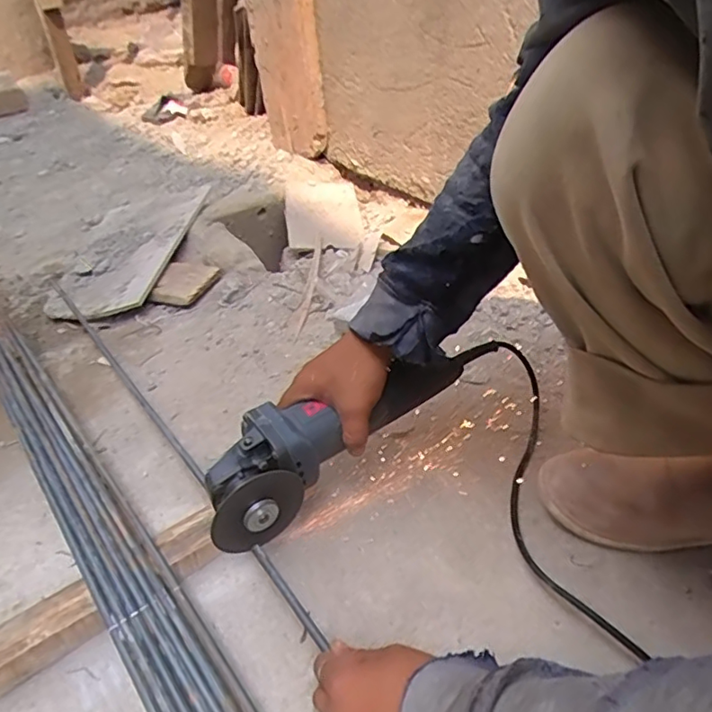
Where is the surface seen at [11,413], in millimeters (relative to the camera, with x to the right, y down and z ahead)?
(-361, 61, 602)

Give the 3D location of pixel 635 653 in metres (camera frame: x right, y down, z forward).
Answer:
(0.208, 0.221, 0.428)

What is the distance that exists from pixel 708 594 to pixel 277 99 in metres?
1.051

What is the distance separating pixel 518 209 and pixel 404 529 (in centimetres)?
31.7

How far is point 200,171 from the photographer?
4.138 ft

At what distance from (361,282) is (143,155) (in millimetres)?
911

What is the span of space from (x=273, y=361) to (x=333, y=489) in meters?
0.231

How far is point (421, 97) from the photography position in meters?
0.893

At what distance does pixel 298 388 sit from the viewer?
0.525m

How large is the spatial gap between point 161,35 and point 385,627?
8.599 feet

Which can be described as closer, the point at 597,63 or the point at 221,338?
the point at 597,63

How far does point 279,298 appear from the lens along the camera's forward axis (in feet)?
2.736

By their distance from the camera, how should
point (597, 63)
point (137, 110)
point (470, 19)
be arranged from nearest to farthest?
point (597, 63), point (470, 19), point (137, 110)

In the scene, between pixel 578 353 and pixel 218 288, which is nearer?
pixel 578 353

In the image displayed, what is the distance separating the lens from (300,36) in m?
0.996

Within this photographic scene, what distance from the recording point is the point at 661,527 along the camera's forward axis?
18.56 inches

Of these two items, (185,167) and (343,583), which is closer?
(343,583)

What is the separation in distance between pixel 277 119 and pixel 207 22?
71.9 centimetres

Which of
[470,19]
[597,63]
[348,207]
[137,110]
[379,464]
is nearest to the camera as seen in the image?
[597,63]

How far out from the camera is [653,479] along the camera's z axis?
483 mm

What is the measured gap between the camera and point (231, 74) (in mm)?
1755

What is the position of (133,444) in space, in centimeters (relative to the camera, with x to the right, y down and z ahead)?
(-24.3, 9.7, 62.8)

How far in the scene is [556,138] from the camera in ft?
0.916
